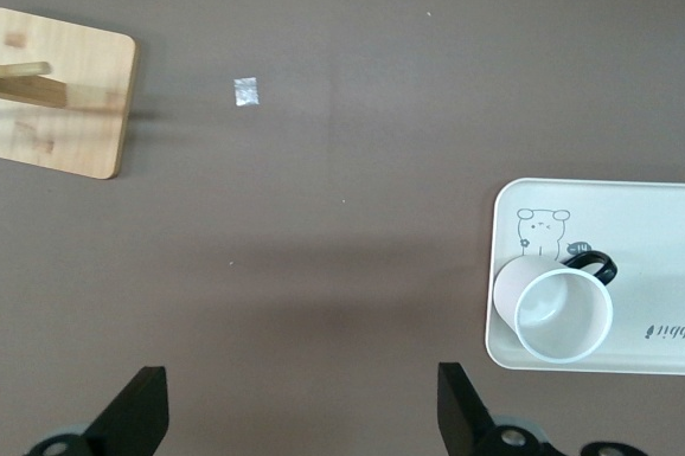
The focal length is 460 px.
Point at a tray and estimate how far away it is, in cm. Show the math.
Position in the image: (651, 225)
Edge pixels: (597, 370), (603, 181)
Apparent size = sqrt((603 - 597)**2 + (370 - 181)**2) = 189 px
Real size ~ 21.9 cm
Distance = focal length * real size / apparent size = 460 * 21.9 / 189 = 53.3 cm
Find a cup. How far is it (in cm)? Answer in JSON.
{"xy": [556, 303], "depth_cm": 52.3}
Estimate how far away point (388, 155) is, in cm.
51.0
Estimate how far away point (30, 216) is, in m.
0.517
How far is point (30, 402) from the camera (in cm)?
53.6
